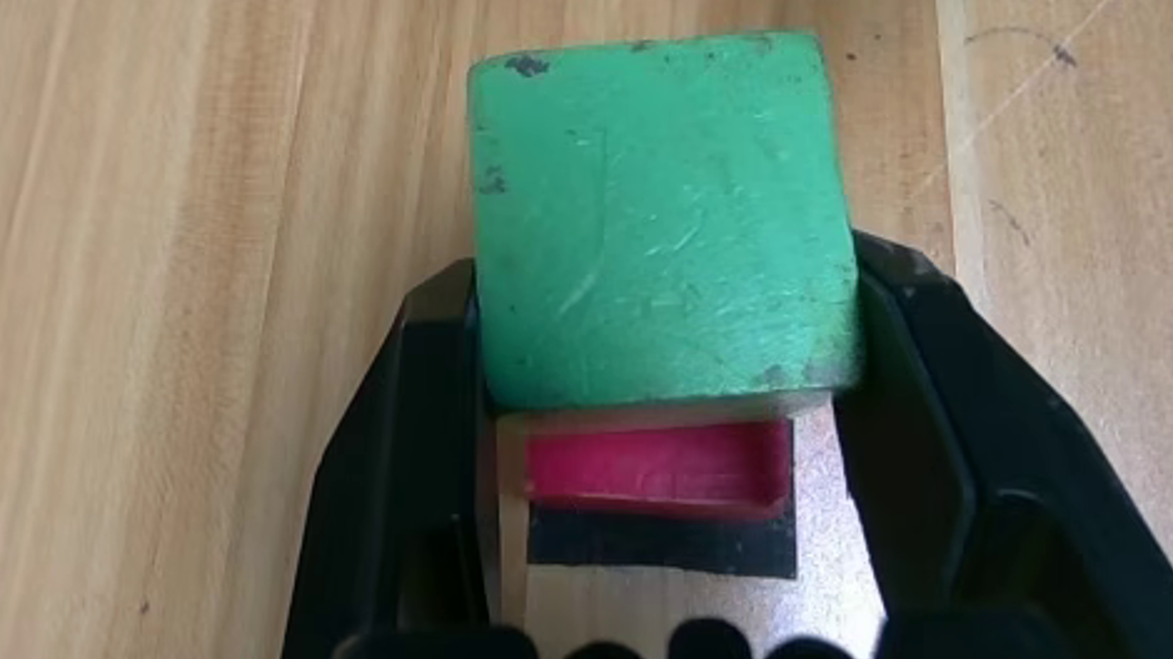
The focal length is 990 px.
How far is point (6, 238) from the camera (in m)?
0.211
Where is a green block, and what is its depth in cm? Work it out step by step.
Position in the image: (665, 260)
Edges: (477, 242), (846, 217)
Apparent size = √((846 − 477)² + (242 − 217)²) = 370 px
Physical size ≈ 4.1 cm
Depth = focal length × physical size / apparent size = 990 × 4.1 / 370 = 11.0 cm
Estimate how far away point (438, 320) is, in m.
0.108
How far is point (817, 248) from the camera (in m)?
0.108
